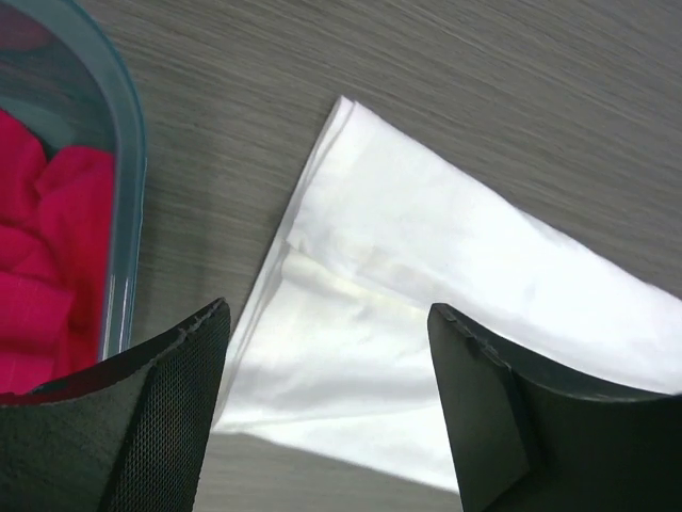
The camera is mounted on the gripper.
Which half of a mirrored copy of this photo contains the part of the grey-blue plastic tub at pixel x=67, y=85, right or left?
Right

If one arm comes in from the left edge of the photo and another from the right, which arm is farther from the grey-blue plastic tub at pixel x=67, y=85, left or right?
Right

